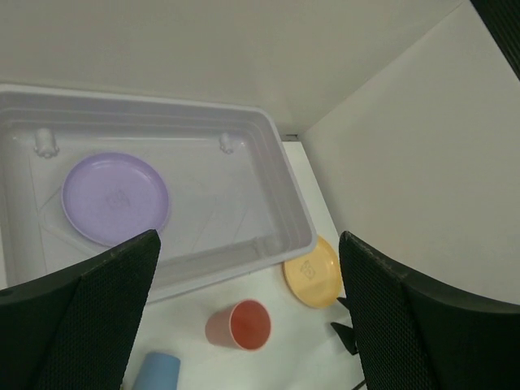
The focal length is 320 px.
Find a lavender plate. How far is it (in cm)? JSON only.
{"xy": [114, 195], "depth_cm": 64.2}
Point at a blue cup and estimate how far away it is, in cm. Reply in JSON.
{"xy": [158, 374], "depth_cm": 50.8}
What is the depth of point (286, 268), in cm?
79.7
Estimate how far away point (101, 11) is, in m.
0.447
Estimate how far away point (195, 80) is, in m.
0.653
